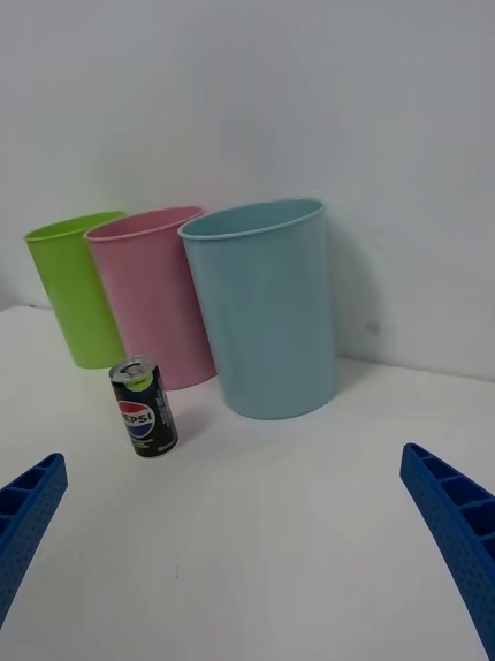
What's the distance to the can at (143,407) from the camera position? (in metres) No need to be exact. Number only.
0.47
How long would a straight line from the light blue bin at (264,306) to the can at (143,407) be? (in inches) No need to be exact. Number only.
6
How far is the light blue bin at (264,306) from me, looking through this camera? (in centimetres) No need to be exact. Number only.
47
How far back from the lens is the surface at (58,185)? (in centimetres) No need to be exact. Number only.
82
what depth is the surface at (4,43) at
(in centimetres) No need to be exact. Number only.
74
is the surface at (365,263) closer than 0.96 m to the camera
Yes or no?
Yes.
